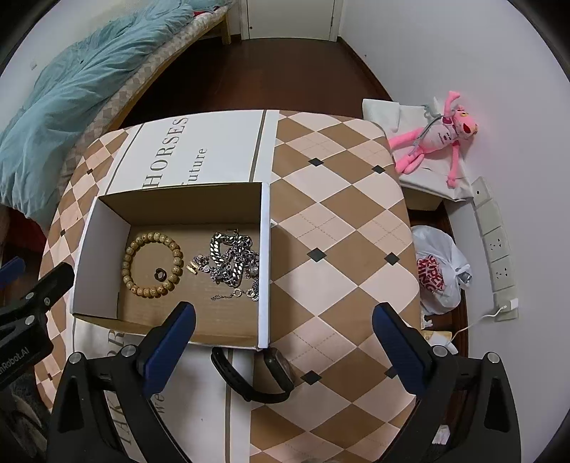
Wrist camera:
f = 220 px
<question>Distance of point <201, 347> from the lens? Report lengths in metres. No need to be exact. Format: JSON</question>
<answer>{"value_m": 0.18}</answer>
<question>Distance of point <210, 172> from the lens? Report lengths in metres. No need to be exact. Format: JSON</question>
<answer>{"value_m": 0.25}</answer>
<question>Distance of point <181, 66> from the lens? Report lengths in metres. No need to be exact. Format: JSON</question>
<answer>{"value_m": 1.22}</answer>
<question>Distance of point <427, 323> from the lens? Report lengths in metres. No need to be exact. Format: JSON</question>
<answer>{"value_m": 0.57}</answer>
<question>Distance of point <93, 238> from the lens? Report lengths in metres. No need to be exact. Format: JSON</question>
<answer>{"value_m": 0.16}</answer>
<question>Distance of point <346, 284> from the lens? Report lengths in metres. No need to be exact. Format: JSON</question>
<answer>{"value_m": 0.21}</answer>
